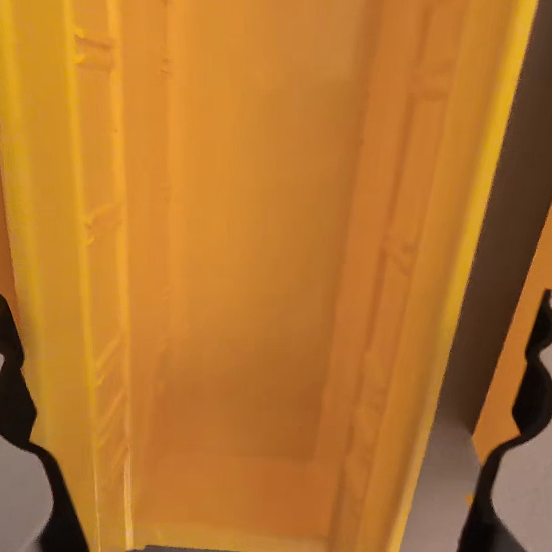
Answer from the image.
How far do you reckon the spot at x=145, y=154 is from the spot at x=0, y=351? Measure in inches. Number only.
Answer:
4.0
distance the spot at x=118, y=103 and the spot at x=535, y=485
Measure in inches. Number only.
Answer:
5.7
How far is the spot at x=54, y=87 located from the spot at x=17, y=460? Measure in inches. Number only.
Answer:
3.4
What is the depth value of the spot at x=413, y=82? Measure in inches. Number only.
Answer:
6.2
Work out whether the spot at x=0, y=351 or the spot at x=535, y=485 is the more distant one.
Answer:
spot at x=0, y=351
